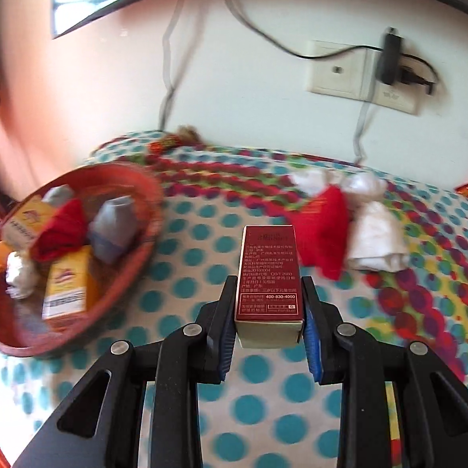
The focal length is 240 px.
To tow the wall socket closer to the centre of the photo, which side of it should the rope be tied to, left or right?
Left
Turn the image upside down: which of the wall socket or the red sock near x=322, y=234 would now appear lower?
The wall socket
